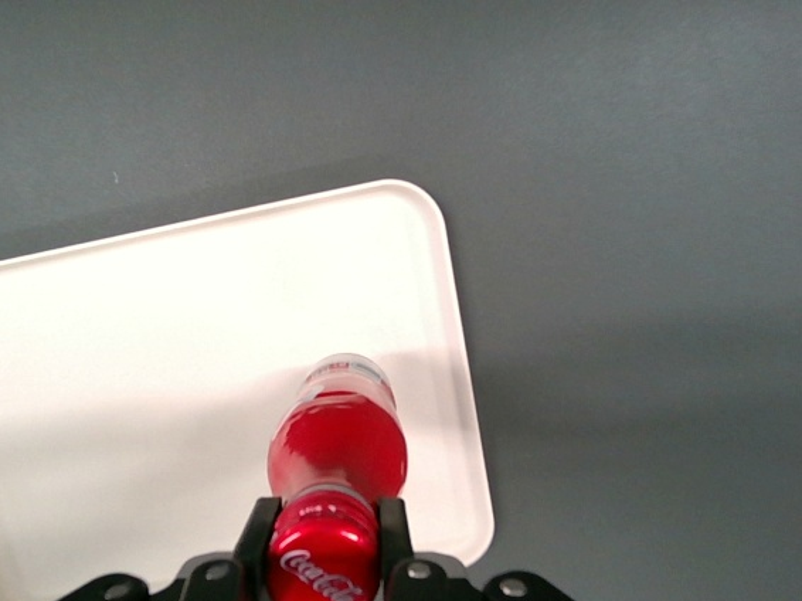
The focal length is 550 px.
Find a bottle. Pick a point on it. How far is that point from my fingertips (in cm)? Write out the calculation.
Where the fingertips would meet: pixel (323, 528), depth: about 15.5 cm
Bottle: pixel (337, 459), depth: about 17.6 cm
Ahead = object depth - fingertip depth = 17.6 - 15.5 = 2.1 cm
Right of the fingertips: about 0.3 cm
Down from the fingertips: about -1.5 cm
Distance = sqrt(ahead^2 + right^2 + down^2) = sqrt(2.1^2 + 0.3^2 + (-1.5)^2) = 2.6 cm
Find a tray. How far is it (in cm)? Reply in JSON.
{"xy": [104, 386], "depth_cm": 37.1}
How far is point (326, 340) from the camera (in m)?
0.36
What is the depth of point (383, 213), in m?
0.34
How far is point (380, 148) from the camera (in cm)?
34.1
